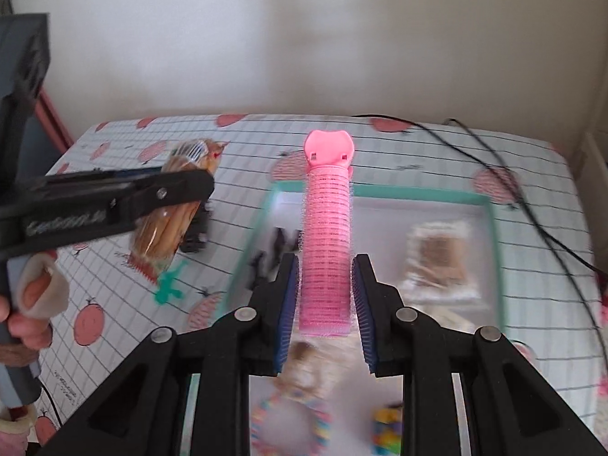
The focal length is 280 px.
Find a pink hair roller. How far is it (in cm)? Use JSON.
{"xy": [328, 151], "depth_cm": 14.7}
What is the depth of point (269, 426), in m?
0.154
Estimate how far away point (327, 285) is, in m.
0.116
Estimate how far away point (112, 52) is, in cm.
55.8
